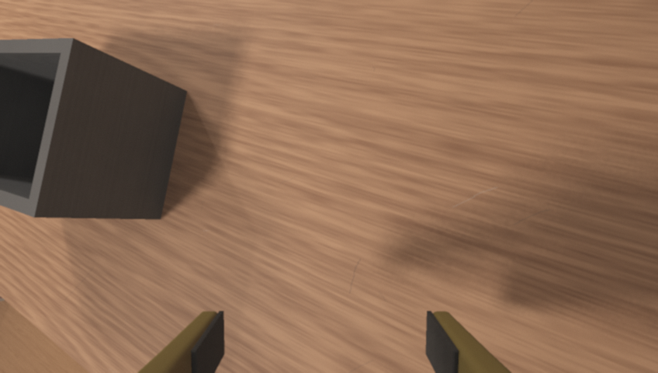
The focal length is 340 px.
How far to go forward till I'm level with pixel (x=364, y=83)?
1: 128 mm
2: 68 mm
2
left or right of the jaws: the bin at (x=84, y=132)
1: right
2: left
2
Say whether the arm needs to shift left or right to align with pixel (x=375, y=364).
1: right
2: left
1
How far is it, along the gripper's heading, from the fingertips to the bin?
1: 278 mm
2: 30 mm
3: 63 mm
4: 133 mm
3
